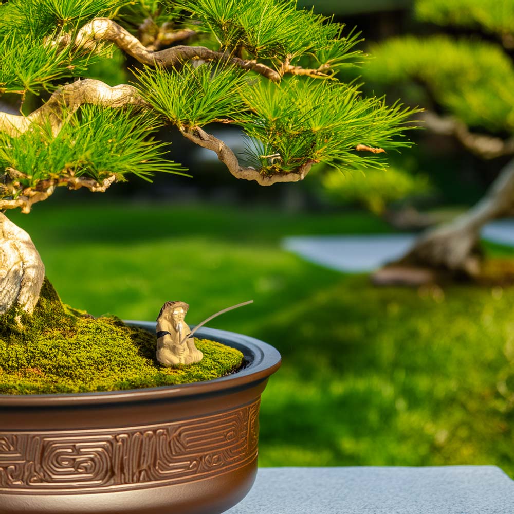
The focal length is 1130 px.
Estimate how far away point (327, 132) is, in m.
0.690
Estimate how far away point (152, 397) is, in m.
0.632
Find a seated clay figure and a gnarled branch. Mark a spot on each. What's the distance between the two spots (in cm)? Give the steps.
Seated clay figure: at (175, 336), depth ≈ 69.5 cm
Gnarled branch: at (163, 55), depth ≈ 75.0 cm
Gap across the image ≈ 18.3 cm
Depth gap = 75.0 − 69.5 = 5.5 cm
Total distance = √(gap across the image² + depth gap²) = √(18.3² + 5.5²) = 19.1 cm
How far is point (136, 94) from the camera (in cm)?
72.3
